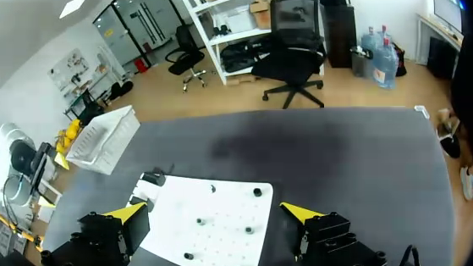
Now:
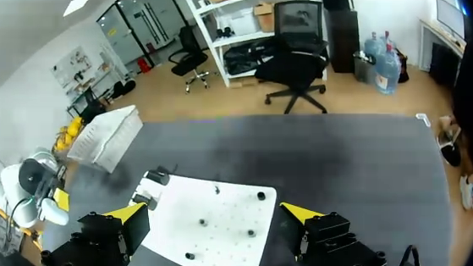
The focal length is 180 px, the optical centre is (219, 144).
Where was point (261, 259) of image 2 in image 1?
[260, 256]
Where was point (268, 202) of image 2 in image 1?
[265, 199]
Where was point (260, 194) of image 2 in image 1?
[256, 190]
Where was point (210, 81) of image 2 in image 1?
[207, 80]
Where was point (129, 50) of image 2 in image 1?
[125, 51]
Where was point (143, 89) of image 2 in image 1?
[140, 89]
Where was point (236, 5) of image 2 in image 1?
[232, 3]
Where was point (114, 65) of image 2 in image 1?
[111, 66]
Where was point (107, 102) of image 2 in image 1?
[105, 103]
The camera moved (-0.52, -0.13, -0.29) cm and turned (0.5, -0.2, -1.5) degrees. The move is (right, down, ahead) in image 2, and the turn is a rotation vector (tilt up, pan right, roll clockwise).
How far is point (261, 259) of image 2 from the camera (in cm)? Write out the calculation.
Same point in image 1: (260, 256)
Lens distortion: too large to triangulate
Depth ≈ 20.6 cm
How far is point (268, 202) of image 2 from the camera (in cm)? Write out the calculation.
Same point in image 1: (265, 199)
Lens distortion: too large to triangulate
Depth ≈ 25.6 cm
